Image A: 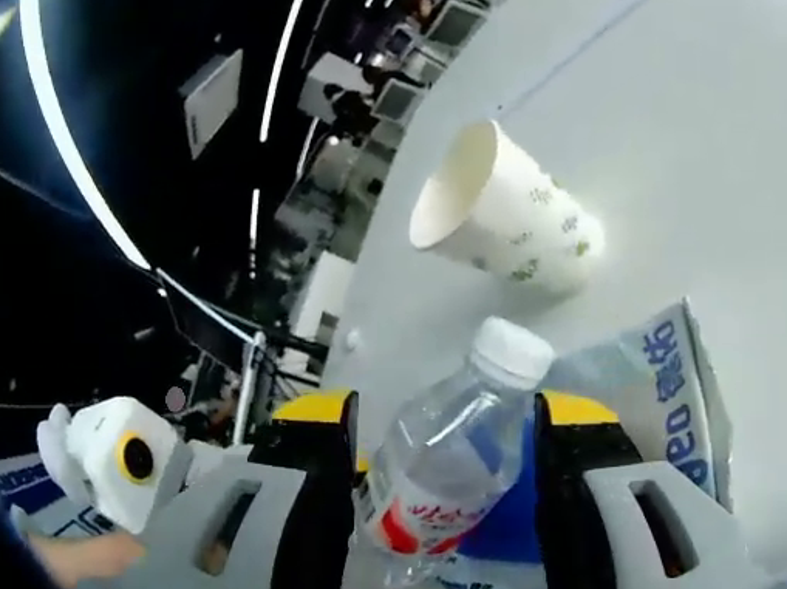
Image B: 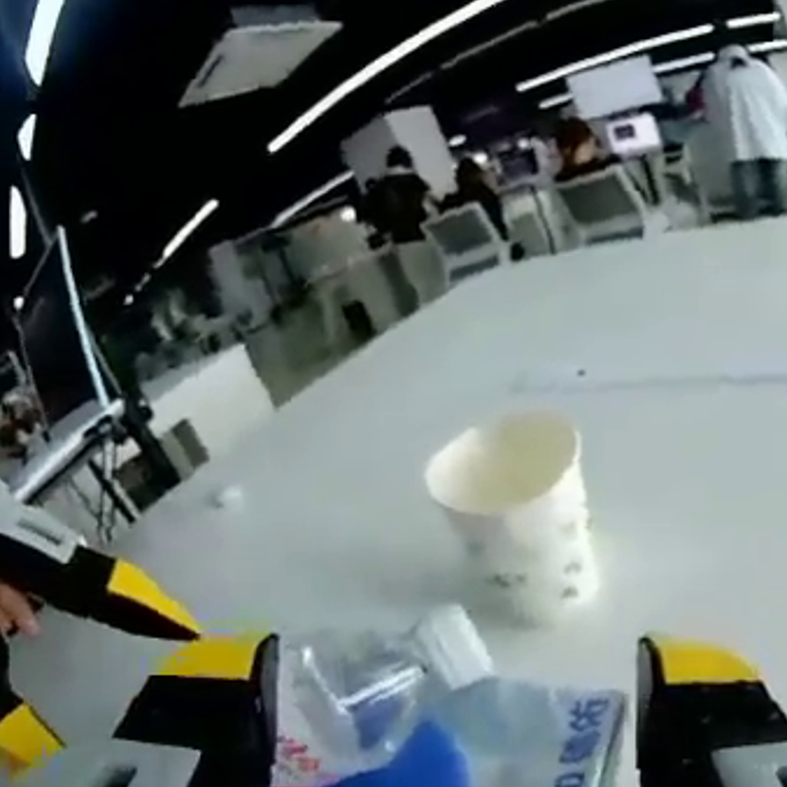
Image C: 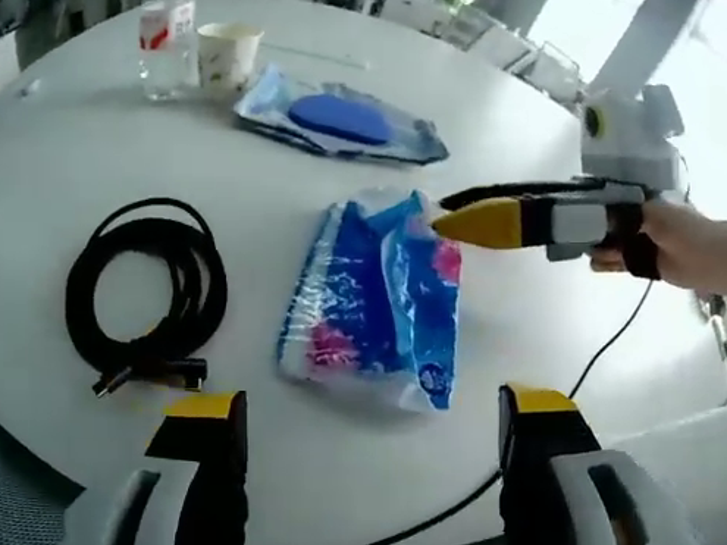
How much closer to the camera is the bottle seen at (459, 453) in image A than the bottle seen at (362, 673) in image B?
5.4 cm.

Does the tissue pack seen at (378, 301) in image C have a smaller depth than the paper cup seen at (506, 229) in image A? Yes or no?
No.

